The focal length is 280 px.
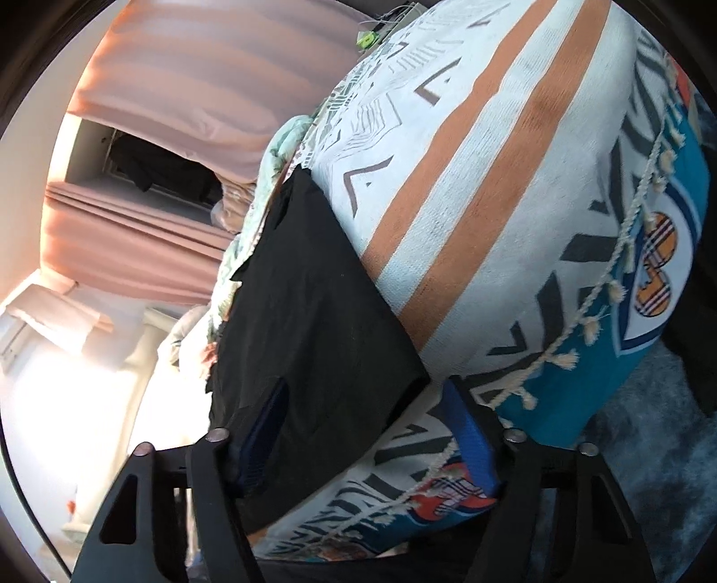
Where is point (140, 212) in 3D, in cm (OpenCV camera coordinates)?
(-137.1, -61.5, 124.7)

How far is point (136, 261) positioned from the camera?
142.9cm

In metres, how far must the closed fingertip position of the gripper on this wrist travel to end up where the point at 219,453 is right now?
0.075

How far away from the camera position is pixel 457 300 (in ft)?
0.342

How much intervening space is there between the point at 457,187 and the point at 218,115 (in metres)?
1.723

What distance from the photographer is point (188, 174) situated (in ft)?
5.114

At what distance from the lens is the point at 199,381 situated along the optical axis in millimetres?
1121

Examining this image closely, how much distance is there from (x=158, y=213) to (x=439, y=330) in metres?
1.854

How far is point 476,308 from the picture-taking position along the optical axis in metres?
0.102

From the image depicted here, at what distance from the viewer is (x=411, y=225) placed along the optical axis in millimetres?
114

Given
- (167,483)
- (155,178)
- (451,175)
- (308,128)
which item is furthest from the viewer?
(155,178)

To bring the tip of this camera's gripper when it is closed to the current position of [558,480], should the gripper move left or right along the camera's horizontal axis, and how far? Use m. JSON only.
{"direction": "right", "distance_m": 0.059}

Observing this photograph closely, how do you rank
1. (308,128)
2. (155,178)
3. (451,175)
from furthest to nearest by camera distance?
(155,178)
(308,128)
(451,175)

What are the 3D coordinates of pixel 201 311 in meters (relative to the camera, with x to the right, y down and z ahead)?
(-1.010, 0.001, 1.574)

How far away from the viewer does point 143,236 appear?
4.394 ft

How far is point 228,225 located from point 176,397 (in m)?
1.055

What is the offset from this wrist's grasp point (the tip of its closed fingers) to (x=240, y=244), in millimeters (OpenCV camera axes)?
(-698, -426, 1354)

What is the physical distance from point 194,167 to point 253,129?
0.676m

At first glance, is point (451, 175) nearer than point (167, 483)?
No

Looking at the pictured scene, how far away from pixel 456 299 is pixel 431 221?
3.3cm

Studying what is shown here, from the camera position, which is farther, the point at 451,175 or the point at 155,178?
the point at 155,178

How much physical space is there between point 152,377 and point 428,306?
5.727 ft

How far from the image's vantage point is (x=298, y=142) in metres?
1.056

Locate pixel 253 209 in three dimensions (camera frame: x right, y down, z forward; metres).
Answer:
(-0.606, -0.577, 1.431)

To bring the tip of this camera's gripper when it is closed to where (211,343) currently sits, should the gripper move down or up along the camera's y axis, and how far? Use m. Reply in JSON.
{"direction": "down", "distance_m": 0.119}

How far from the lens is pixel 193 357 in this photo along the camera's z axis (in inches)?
48.61

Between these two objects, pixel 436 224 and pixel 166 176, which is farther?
pixel 166 176
